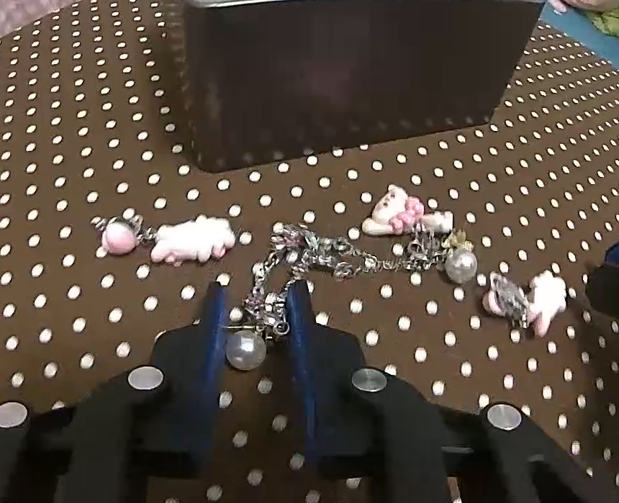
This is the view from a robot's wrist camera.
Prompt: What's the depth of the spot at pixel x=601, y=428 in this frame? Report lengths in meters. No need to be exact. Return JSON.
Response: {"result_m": 0.13}

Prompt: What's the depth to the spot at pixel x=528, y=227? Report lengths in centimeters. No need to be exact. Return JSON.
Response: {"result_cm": 17}

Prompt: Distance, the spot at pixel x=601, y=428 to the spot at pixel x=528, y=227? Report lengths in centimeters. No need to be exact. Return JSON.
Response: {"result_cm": 9}

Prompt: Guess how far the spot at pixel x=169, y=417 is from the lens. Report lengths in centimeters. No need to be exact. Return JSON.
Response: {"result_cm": 7}

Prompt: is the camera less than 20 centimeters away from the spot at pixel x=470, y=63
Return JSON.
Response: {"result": true}

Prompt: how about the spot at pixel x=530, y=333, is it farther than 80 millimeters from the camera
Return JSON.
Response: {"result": true}

